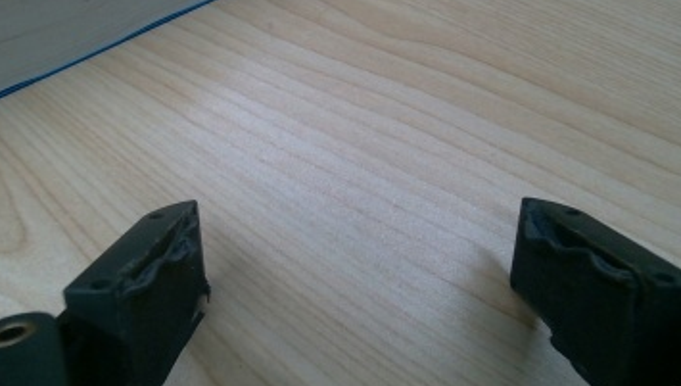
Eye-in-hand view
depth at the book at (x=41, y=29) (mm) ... 125
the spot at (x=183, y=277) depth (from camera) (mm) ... 76
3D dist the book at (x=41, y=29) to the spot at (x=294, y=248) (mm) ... 105
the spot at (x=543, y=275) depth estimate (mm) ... 80
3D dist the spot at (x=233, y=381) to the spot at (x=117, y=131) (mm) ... 82
